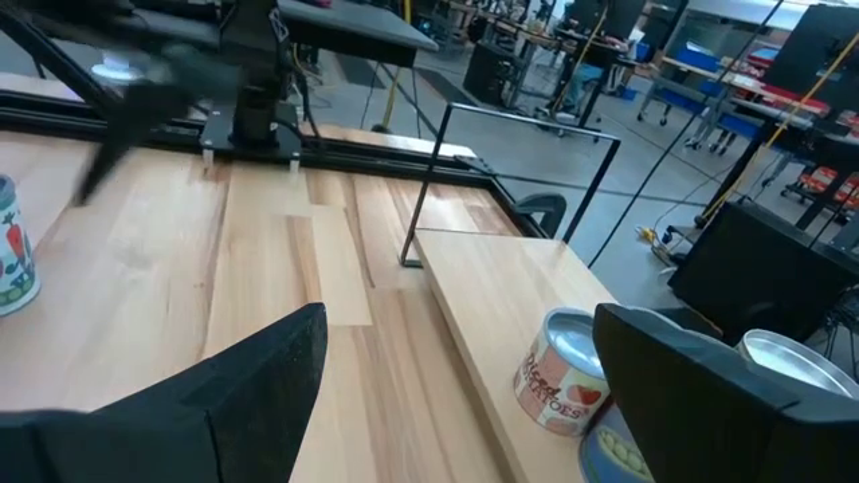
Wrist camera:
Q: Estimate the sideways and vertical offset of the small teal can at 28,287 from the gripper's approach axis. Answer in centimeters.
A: Left: 30 centimeters / down: 9 centimeters
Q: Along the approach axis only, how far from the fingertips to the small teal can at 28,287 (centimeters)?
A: Roughly 19 centimeters
